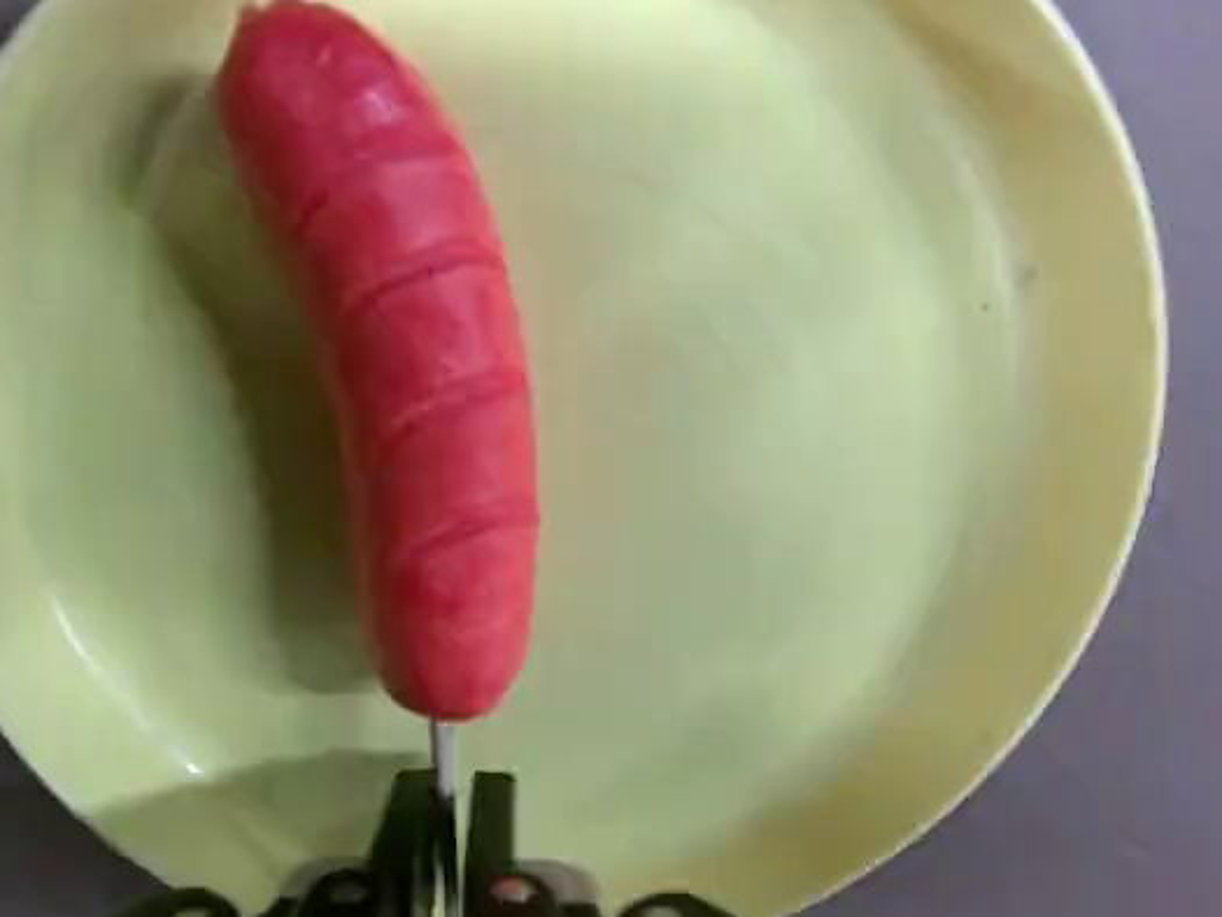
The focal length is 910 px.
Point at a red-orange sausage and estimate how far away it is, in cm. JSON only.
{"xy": [399, 359], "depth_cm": 11.3}
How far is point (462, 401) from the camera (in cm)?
11.4
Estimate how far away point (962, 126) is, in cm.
12.9
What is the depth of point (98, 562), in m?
0.148
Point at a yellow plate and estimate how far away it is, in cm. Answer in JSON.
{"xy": [876, 429], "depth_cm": 15.0}
